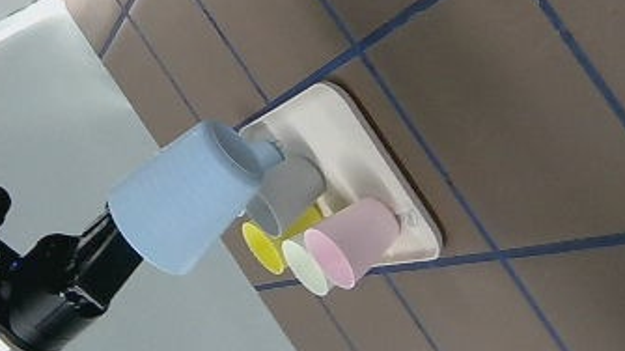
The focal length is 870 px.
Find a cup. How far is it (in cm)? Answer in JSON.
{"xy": [185, 195], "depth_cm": 62.4}
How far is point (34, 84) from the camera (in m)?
2.58
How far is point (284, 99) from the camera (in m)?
1.03
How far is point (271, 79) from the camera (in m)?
1.02
